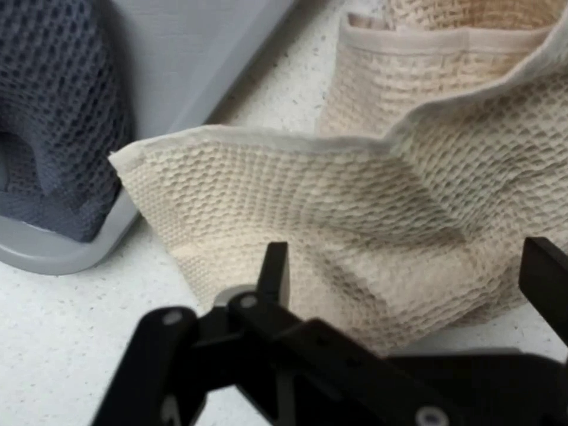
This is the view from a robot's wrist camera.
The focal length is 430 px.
How much distance separates the camera from the spot at (213, 159)? [metres]
Answer: 0.206 metres.
How far does the crumpled cream cloth @ (296, 189) sit from the spot at (100, 318)? [metres]
Answer: 0.192 metres.
How much distance separates the camera from the crumpled cream cloth @ (296, 189)? [metres]
Answer: 0.171 metres.
hey which is further back, the spot at (564, 328) or the spot at (279, 138)
Answer: The spot at (279, 138).
How long would a straight line from the spot at (213, 159) to the spot at (414, 267) be? [metres]
Answer: 0.105 metres.
Tell me: the spot at (33, 389) or the spot at (100, 318), which is nearer the camera?
Answer: The spot at (100, 318).
Need to know the nearer one: the spot at (164, 107) or the spot at (414, 267).
Answer: The spot at (414, 267).
